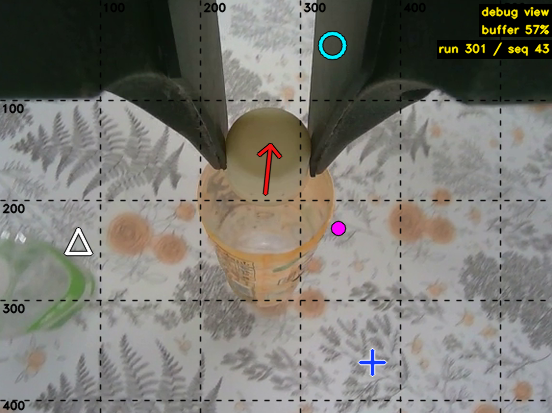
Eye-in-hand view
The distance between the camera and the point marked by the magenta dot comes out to 40.2 cm.
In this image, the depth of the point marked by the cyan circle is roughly 9.0 cm.
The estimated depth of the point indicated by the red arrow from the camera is 13.1 cm.
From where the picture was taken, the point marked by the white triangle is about 34.0 cm away.
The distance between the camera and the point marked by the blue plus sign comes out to 37.6 cm.
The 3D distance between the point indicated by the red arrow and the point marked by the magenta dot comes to 28.3 cm.
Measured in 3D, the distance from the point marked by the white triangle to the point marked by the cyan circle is 32.5 cm.
